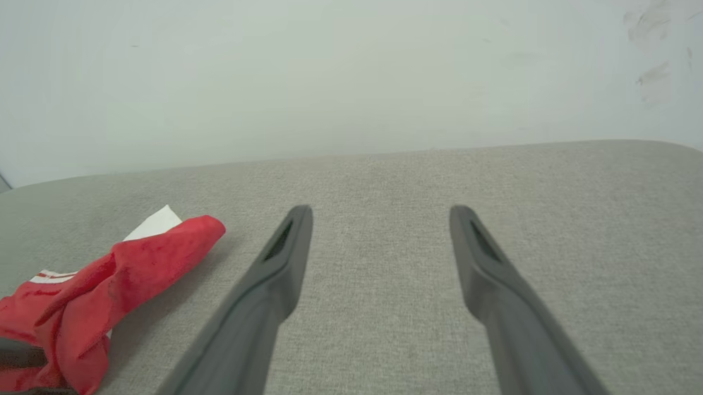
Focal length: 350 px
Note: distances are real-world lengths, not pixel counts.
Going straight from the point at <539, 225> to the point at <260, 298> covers 10.9 inches.
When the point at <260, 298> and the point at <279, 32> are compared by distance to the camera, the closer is the point at <260, 298>.
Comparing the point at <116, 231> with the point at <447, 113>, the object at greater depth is the point at <447, 113>.
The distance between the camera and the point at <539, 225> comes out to 11.2 inches.
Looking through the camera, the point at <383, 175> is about 15.7 inches away.
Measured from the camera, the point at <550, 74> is 20.5 inches away.
